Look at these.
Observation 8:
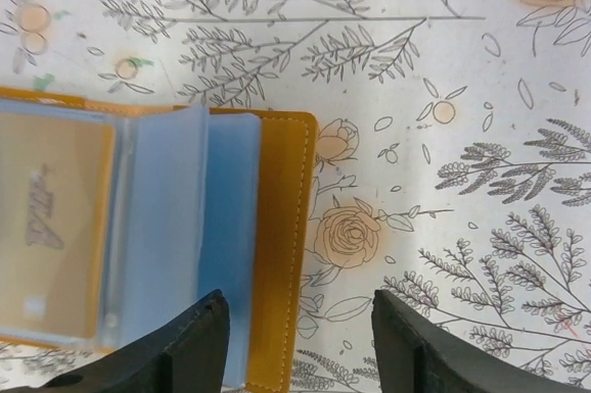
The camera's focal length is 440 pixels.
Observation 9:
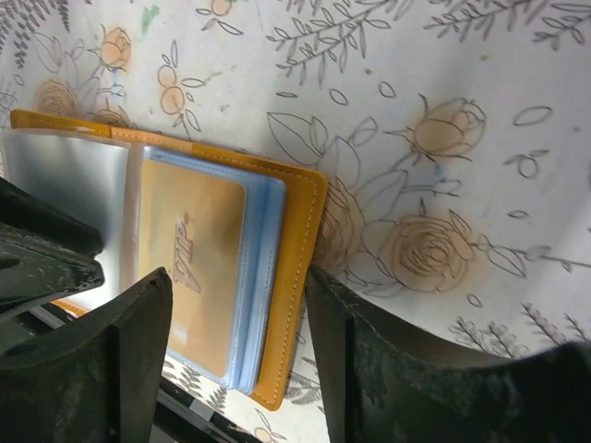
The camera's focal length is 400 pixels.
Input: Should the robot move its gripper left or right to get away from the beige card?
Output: Right
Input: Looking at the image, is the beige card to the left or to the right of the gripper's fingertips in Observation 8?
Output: Left
